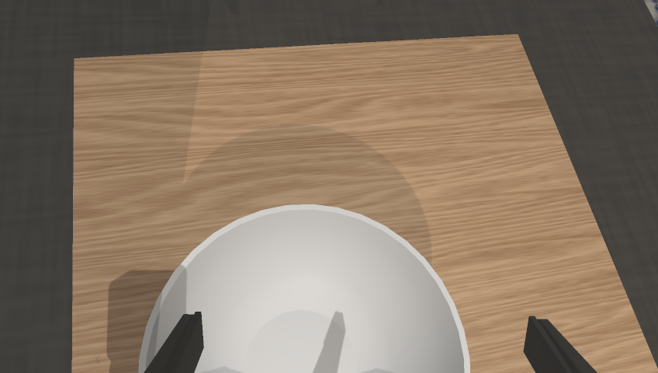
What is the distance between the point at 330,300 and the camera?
29.0 cm

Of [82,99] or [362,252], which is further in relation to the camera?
[82,99]

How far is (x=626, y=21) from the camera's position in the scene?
0.43 m

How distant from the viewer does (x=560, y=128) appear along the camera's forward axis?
37.5 cm

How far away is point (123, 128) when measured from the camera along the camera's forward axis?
1.056 feet

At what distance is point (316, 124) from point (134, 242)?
5.43 inches

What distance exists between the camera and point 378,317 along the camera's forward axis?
28.3cm

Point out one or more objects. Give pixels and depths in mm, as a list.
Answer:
- bowl (311, 299): 289 mm

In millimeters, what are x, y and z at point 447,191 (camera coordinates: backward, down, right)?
(-338, 3, 79)

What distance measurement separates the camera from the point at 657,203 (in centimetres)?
36.0

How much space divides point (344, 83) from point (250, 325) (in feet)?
0.59

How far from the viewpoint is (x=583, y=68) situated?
1.322 feet

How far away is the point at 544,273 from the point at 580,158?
9.8 centimetres

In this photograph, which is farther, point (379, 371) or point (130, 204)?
point (130, 204)

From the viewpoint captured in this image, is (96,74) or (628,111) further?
(628,111)

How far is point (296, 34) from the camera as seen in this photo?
37.4cm

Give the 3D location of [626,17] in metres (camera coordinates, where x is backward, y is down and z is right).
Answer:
(-0.435, -0.145, 0.256)

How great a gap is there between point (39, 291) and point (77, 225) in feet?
0.13
